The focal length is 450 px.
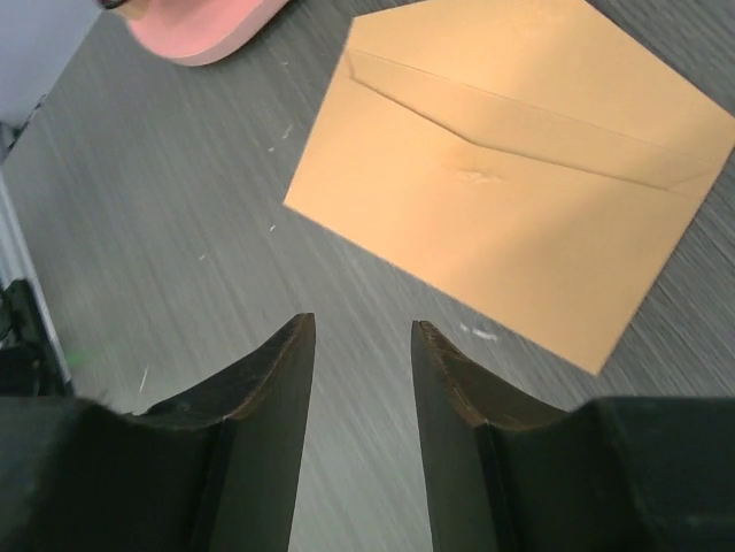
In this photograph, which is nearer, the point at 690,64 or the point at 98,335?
the point at 690,64

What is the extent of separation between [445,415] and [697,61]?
21.8cm

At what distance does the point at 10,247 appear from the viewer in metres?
0.491

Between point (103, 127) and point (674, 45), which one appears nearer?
point (674, 45)

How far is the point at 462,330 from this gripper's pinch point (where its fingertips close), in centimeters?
11.8

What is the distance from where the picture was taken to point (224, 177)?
0.340 metres

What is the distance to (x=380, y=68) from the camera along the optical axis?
0.910 ft

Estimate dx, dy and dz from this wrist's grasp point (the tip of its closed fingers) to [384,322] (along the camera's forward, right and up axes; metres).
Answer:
(0.127, 0.012, -0.011)

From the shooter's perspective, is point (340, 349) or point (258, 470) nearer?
point (258, 470)

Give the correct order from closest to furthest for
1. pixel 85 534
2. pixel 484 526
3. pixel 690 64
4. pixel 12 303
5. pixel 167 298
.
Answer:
1. pixel 85 534
2. pixel 484 526
3. pixel 690 64
4. pixel 167 298
5. pixel 12 303

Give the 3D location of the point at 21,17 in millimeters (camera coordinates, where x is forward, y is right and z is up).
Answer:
(444, -346, 256)

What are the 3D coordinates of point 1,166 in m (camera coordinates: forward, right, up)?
(0.503, -0.415, 0.123)

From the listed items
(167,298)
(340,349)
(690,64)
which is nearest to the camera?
(690,64)

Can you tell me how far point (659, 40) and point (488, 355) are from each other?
17.3cm

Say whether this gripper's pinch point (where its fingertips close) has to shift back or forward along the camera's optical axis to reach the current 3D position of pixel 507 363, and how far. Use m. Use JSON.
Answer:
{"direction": "forward", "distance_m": 0.092}

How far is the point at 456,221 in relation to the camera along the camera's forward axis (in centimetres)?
25.5

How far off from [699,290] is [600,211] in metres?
0.056

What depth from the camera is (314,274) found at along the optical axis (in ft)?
0.988

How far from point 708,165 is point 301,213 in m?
0.225

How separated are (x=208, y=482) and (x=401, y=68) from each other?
26.5cm

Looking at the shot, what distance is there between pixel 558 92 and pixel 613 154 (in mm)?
43

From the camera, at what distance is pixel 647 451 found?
1.26 inches

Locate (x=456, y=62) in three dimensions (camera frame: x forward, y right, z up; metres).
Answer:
(0.255, 0.050, 0.121)

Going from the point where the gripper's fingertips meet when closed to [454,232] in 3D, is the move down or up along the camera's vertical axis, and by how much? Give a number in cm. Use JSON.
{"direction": "up", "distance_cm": 4.2}

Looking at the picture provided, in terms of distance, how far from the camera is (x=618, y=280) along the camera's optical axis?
0.710 ft

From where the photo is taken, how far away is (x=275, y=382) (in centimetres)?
9.0

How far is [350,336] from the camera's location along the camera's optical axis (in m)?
0.287
